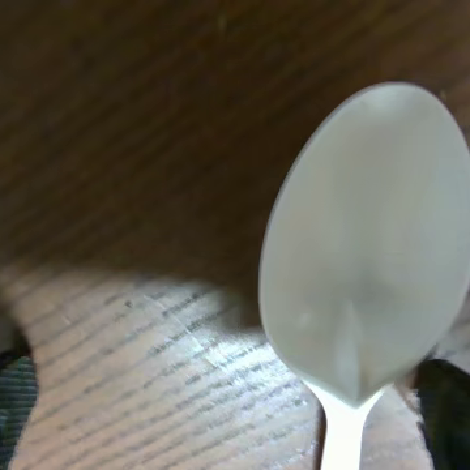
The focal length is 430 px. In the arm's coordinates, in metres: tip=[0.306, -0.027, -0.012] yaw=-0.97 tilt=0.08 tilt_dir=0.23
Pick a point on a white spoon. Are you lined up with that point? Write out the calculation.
White spoon: pixel (374, 234)
Going straight down, the gripper lands at: (222, 379)
Gap right in the image ≈ 0.029 m
Gap up in the image ≈ 0.037 m
Image right, in the arm's axes = (cos(yaw), sin(yaw)) = (cos(-0.97), sin(-0.97)) = (0.565, -0.825)
Image up, in the arm's axes = (-sin(yaw), cos(yaw)) = (0.825, 0.565)
Move = gap right * image right + gap up * image up = 0.029 * (0.565, -0.825) + 0.037 * (0.825, 0.565) = (0.047, -0.003) m
Target = tip + move = (0.306, -0.027) + (0.047, -0.003) = (0.353, -0.030) m
Distance to move = sqrt(0.047^2 + (-0.003)^2) = 0.047 m
Lined up (within 0.02 m)? 0.047 >= 0.02, so no
